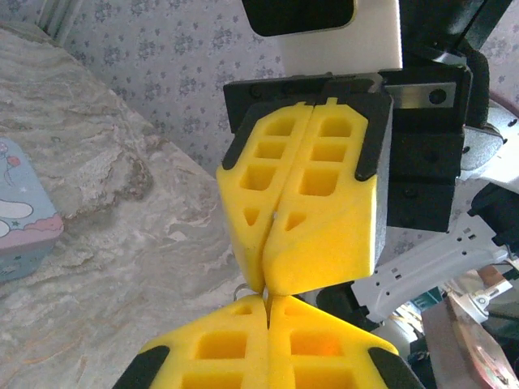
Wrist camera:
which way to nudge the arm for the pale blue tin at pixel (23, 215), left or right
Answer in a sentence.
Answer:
The lateral correction needed for the pale blue tin at pixel (23, 215) is to the left.
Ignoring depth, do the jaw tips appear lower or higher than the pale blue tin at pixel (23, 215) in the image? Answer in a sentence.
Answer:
The jaw tips are lower in the image.
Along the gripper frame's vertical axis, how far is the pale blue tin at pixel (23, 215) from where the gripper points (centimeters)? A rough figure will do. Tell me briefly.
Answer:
You'd move 7cm down.
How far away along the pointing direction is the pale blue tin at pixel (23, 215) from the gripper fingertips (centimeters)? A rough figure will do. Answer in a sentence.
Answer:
The fingertips would draw even with the pale blue tin at pixel (23, 215) after a forward move of 18cm.
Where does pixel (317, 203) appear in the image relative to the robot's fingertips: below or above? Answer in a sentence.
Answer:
In the image, pixel (317, 203) is above the robot's fingertips.
